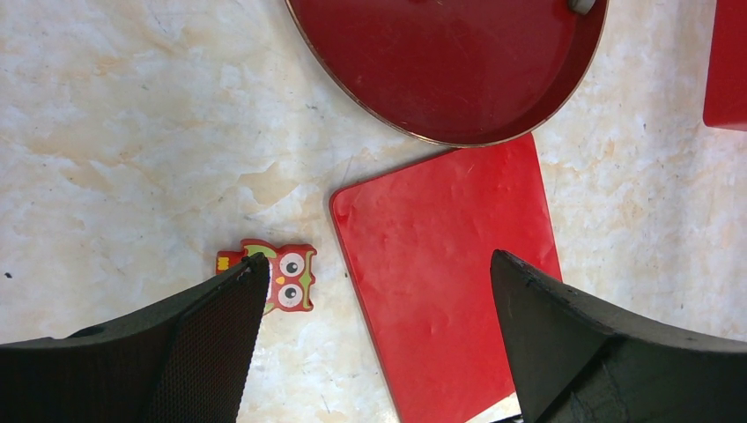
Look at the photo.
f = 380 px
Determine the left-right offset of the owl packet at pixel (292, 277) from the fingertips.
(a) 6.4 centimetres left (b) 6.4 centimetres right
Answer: a
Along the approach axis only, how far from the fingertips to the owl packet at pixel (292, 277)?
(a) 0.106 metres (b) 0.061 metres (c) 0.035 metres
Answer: b
